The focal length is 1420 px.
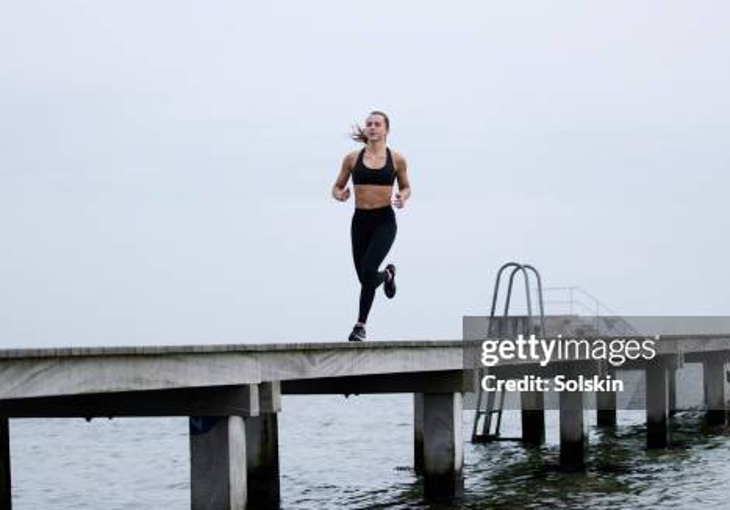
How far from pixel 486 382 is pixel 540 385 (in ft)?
24.9

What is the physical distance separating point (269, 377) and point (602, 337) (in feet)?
47.0

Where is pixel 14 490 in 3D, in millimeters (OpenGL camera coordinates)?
(-7731, -5195, -31392)

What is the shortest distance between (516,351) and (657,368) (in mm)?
11085

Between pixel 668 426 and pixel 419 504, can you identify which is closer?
pixel 419 504

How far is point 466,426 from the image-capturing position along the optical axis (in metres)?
52.8

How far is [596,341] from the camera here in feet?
90.5

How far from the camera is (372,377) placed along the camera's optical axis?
20.2m

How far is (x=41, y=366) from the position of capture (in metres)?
11.2

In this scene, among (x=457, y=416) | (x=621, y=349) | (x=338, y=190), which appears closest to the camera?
(x=338, y=190)

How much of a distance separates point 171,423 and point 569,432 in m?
50.4

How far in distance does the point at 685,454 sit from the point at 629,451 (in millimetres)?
1586

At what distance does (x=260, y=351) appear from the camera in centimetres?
1451

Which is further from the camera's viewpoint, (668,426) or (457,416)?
(668,426)

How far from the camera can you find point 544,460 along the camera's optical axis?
29.6 meters

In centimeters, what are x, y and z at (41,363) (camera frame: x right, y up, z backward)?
(-254, -85, -1117)

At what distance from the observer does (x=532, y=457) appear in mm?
30515

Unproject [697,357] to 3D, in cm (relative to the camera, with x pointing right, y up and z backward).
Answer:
(963, -296, -4093)

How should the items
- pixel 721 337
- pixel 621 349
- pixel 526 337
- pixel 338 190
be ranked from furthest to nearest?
pixel 721 337
pixel 621 349
pixel 526 337
pixel 338 190

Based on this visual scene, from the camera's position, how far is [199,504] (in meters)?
14.0

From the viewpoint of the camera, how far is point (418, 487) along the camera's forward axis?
2541 cm

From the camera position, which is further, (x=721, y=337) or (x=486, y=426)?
(x=721, y=337)

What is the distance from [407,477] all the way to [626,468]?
4.29 meters
